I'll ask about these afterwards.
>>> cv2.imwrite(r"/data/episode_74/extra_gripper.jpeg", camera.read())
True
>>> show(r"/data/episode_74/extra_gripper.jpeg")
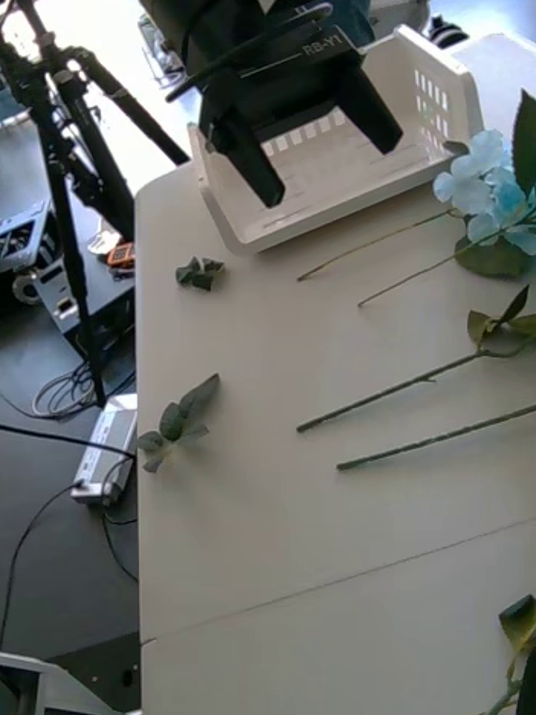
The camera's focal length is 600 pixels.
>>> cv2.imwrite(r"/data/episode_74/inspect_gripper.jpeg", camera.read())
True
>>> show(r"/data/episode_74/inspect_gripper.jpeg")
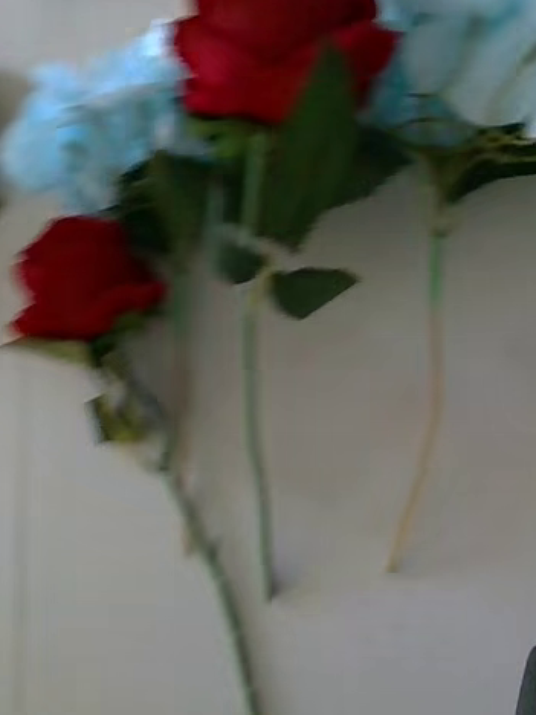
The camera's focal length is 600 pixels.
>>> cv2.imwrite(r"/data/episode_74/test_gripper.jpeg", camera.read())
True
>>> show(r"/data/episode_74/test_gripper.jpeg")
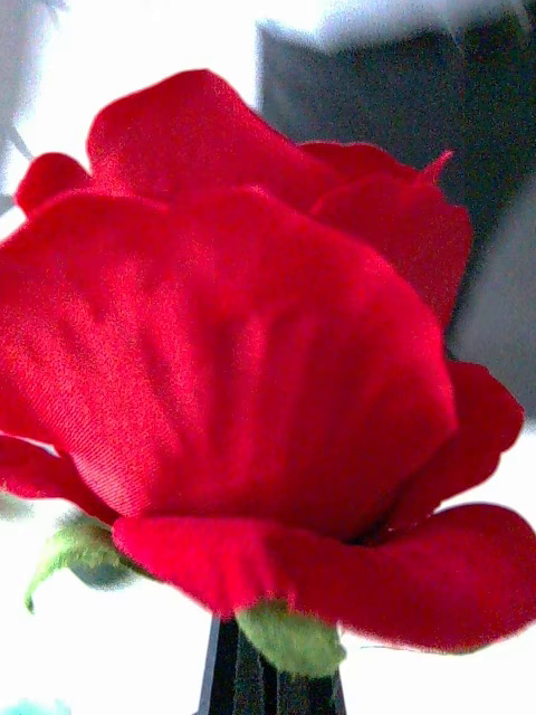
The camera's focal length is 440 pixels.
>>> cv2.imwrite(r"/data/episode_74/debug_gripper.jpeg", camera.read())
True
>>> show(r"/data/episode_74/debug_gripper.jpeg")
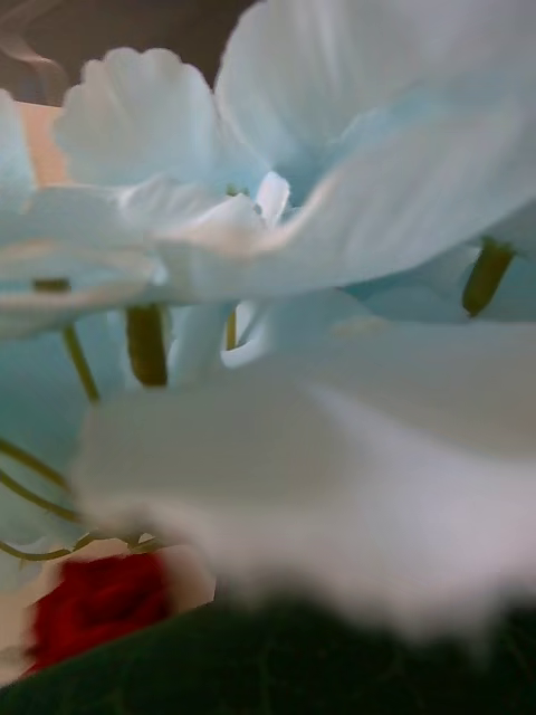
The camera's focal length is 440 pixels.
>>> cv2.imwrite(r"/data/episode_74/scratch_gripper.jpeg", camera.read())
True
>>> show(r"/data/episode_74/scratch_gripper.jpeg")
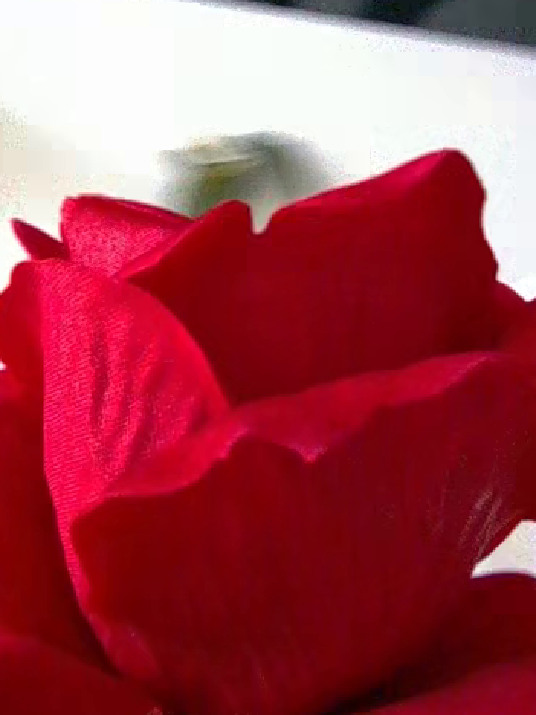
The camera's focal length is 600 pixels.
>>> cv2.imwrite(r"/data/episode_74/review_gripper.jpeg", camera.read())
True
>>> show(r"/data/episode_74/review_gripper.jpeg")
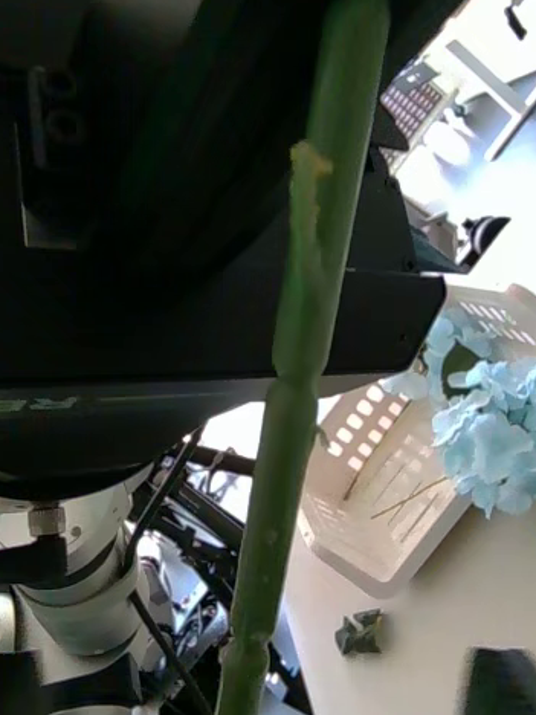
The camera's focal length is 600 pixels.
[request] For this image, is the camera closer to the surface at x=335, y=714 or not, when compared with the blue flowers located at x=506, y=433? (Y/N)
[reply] N
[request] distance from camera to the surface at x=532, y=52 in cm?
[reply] 326.7 centimeters
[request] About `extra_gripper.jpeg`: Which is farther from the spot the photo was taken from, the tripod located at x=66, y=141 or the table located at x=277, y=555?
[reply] the tripod
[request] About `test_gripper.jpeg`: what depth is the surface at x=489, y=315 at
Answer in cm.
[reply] 50.5 centimeters
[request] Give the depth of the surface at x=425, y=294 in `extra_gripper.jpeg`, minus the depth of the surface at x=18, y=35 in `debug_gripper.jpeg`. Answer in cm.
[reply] -78.3 centimeters
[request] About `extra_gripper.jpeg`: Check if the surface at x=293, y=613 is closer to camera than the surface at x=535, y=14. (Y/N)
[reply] Y
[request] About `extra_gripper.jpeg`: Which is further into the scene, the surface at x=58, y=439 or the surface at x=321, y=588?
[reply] the surface at x=58, y=439
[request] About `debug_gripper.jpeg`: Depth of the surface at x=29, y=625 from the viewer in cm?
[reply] 29.6 centimeters
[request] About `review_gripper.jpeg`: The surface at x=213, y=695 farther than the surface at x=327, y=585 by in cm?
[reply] 149.0 centimeters
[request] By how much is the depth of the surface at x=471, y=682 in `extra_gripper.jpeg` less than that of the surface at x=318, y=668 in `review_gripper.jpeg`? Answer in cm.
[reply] 30.7 centimeters
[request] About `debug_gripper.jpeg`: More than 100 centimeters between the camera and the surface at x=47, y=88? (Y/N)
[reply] Y
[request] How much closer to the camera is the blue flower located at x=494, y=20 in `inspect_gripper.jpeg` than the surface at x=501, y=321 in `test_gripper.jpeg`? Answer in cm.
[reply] 25.6 centimeters
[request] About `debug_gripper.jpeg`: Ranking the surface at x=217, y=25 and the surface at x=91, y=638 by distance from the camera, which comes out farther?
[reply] the surface at x=217, y=25
